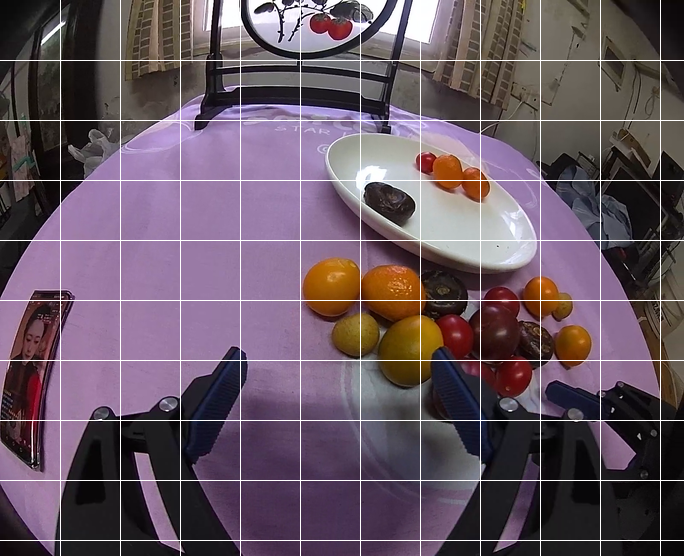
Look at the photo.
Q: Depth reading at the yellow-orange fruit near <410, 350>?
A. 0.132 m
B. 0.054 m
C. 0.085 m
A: A
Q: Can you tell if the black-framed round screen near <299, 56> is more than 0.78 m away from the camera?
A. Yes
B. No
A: B
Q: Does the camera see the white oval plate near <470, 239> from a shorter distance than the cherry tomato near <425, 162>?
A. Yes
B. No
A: A
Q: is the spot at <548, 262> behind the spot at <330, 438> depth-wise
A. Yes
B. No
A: A
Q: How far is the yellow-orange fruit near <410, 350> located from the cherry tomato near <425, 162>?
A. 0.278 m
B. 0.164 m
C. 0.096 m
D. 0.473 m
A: A
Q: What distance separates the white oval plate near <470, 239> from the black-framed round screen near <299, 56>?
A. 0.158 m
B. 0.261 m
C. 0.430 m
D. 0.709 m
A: C
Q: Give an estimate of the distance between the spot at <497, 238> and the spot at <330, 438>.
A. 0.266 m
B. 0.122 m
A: A
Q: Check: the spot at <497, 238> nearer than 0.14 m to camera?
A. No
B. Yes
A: A
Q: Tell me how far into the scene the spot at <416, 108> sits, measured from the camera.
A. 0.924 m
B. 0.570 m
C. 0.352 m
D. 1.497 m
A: A
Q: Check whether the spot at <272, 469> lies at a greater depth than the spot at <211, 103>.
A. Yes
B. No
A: B
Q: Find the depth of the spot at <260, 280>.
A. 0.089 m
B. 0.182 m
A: B
